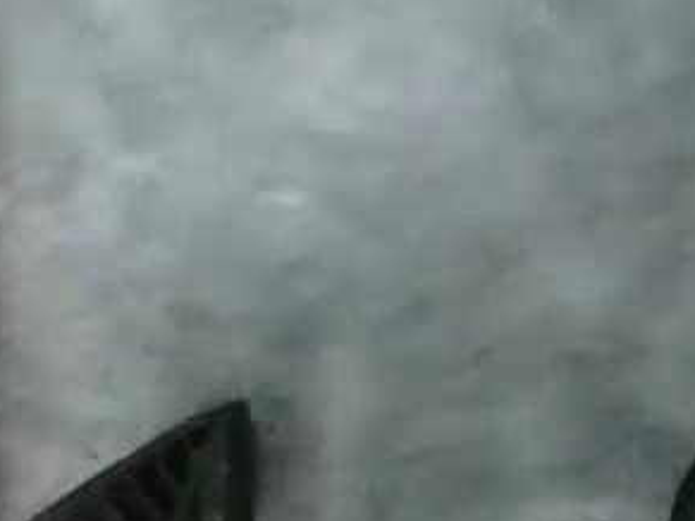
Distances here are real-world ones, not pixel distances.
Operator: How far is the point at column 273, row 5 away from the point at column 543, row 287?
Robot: About 42 mm
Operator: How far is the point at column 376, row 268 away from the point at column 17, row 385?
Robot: About 40 mm
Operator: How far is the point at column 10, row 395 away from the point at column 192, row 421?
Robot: About 19 mm
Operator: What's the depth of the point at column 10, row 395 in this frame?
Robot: About 113 mm
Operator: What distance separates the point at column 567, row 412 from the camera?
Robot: About 121 mm
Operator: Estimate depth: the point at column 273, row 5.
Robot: About 108 mm
